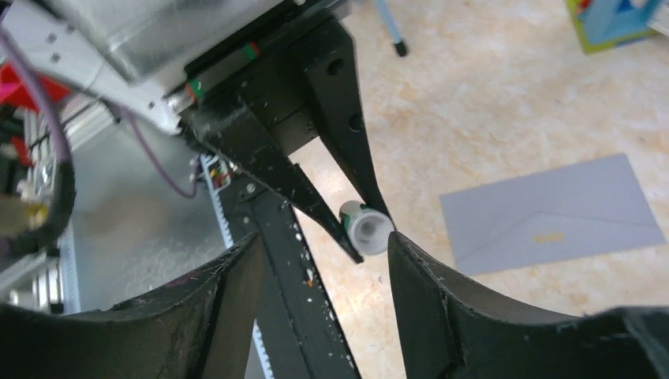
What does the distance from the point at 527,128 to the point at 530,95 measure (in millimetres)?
48

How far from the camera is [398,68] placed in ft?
1.785

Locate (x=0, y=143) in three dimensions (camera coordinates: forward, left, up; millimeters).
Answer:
(811, 803, 117)

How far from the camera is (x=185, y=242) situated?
59.7 centimetres

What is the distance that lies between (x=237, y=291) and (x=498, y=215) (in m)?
0.413

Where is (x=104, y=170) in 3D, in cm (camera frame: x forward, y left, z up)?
(72.8, 49.6, 4.7)

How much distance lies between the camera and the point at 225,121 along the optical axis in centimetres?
12.3

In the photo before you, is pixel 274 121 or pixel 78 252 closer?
pixel 274 121

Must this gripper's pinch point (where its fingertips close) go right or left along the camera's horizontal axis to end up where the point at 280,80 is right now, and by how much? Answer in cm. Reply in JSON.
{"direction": "left", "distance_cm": 1.9}

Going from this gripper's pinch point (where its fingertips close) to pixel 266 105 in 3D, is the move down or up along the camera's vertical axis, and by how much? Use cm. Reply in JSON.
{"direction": "up", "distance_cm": 5.9}

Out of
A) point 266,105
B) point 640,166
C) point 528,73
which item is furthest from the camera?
point 528,73

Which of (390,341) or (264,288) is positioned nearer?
(390,341)

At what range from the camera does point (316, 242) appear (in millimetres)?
515

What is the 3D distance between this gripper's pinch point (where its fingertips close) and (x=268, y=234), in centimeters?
40.9

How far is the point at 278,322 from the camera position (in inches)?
19.52

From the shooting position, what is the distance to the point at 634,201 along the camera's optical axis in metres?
0.389

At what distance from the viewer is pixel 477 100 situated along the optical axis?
485mm

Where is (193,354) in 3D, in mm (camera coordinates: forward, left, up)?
(70, 29, -34)

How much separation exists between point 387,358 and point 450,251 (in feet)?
0.528

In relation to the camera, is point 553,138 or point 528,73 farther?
point 528,73

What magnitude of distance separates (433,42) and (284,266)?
1.374 ft

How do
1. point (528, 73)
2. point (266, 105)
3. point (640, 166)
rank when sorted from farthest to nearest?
1. point (528, 73)
2. point (640, 166)
3. point (266, 105)

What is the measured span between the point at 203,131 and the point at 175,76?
0.026m

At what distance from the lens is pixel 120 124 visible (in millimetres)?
749

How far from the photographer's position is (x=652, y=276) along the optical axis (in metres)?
0.367

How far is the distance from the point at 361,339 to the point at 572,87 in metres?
0.436

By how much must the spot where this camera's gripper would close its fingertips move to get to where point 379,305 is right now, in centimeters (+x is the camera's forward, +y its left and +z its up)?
(31.2, -6.4, -13.3)
